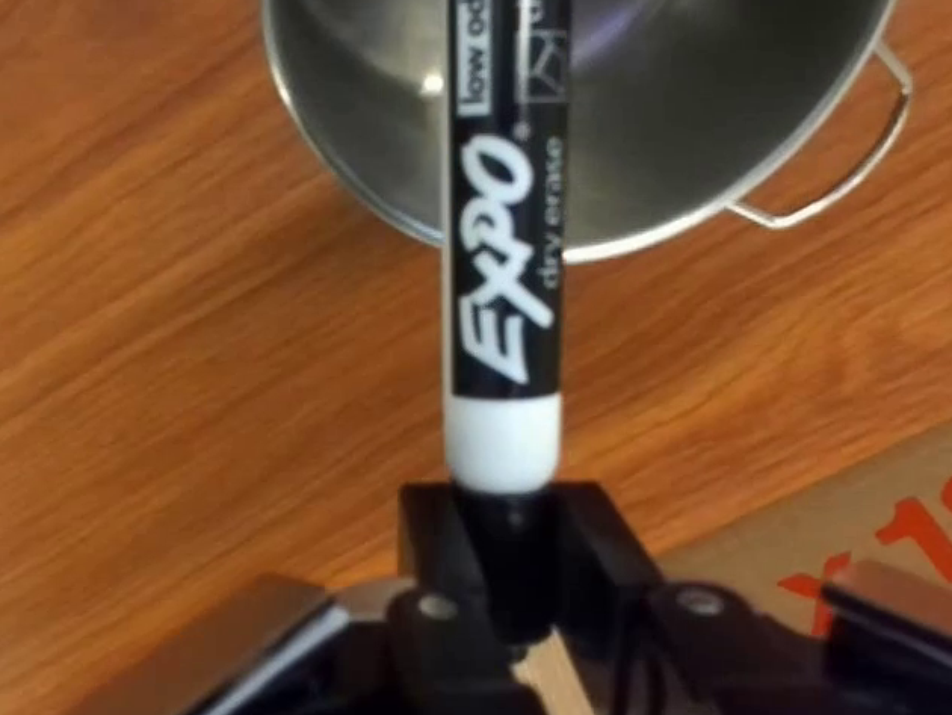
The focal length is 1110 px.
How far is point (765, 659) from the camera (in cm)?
11.6
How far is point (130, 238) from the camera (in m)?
0.248
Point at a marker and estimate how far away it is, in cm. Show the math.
Location: (488, 260)
Endpoints: (446, 190), (564, 190)
Apparent size = 564 − 446 = 118 px
Actual size ≈ 1.6 cm
Depth = focal length × actual size ÷ apparent size = 1110 × 1.6 ÷ 118 = 15.1 cm
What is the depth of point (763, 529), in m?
0.309
